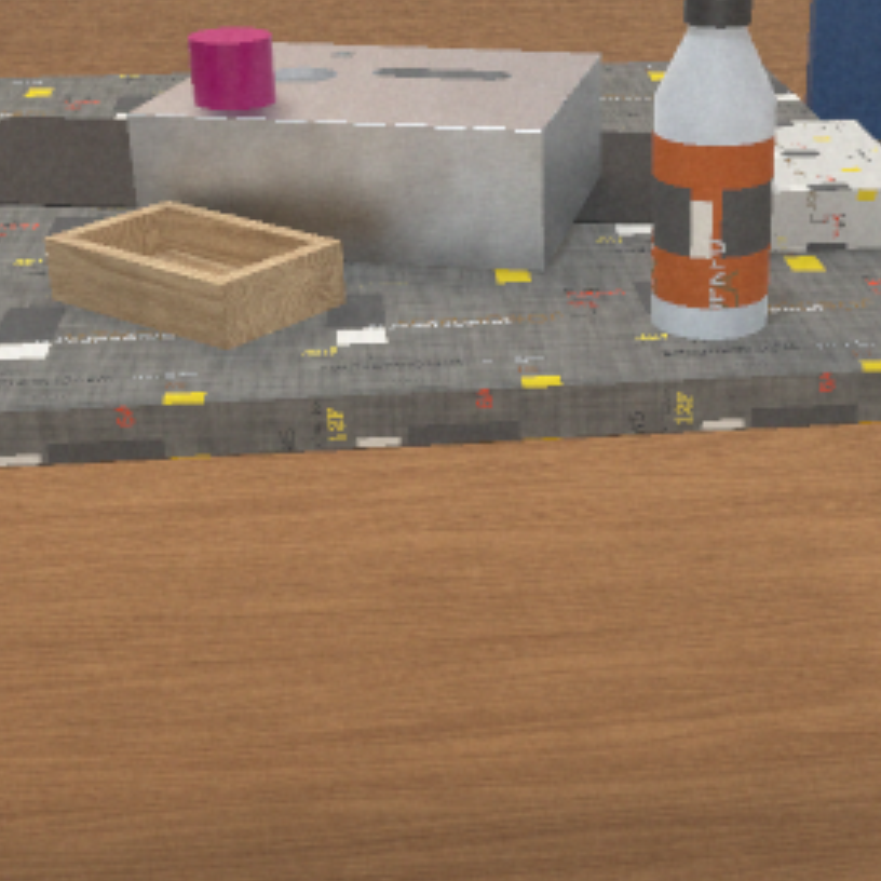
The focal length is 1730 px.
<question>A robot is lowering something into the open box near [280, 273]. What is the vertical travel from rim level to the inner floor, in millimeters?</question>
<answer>23</answer>
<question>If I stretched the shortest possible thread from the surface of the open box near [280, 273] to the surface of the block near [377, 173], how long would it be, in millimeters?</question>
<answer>6</answer>
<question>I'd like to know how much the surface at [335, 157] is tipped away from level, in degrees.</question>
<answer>90</answer>
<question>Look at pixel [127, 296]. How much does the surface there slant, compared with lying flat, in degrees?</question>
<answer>90</answer>
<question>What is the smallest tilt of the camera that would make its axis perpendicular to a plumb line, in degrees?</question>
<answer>24</answer>
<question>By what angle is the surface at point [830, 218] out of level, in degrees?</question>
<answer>90</answer>
